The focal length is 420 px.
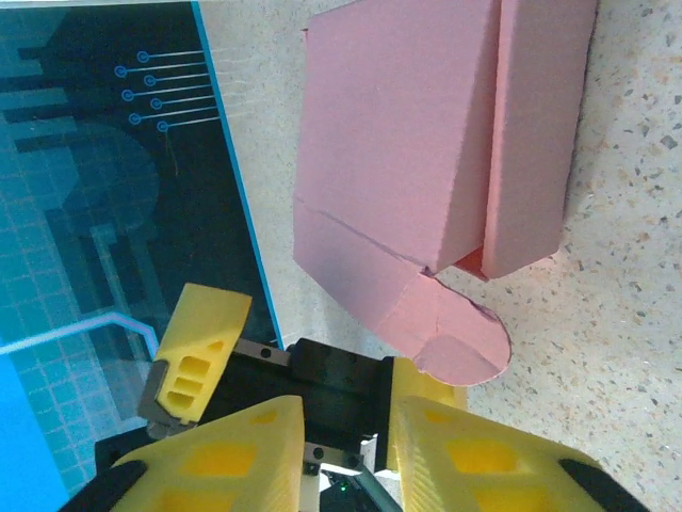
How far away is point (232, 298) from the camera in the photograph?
0.517ft

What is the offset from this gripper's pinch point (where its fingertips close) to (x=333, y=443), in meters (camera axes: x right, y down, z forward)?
(-0.007, 0.065, 0.133)

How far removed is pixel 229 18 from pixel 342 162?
41.4 centimetres

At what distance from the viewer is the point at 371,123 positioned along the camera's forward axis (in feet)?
0.582

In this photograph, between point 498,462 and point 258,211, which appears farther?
point 258,211

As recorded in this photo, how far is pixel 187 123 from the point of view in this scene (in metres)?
0.716

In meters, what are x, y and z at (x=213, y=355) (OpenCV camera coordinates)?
(-0.049, 0.036, 0.157)

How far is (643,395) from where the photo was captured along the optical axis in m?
0.162

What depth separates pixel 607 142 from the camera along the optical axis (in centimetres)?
14.8

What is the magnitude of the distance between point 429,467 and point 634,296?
134 mm

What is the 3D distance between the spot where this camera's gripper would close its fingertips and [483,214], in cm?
9.0

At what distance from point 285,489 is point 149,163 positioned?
730 mm

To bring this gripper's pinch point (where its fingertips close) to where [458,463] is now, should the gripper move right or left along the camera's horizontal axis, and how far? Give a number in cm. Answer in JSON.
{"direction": "right", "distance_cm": 1.9}

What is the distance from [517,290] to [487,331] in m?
0.085

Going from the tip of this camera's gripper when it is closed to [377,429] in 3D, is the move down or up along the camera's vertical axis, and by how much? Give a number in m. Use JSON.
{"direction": "down", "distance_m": 0.055}

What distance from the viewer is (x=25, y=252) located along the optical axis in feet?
2.098

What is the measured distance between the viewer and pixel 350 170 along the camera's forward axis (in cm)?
19.4

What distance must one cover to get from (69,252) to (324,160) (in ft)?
2.042

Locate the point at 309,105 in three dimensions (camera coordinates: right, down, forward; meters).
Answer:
(-0.018, -0.085, 0.229)

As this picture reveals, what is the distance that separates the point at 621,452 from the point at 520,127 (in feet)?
0.479

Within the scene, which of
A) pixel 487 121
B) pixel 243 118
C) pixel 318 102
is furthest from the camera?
pixel 243 118

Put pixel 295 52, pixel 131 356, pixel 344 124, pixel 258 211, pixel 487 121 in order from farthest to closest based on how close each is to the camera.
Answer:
pixel 131 356, pixel 258 211, pixel 295 52, pixel 344 124, pixel 487 121

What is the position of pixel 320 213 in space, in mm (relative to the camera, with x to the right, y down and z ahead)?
(-12, -25, 224)

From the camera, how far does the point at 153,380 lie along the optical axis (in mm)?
164

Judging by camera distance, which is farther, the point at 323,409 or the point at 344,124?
the point at 323,409

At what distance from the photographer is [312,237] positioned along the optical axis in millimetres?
234

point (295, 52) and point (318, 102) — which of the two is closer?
point (318, 102)
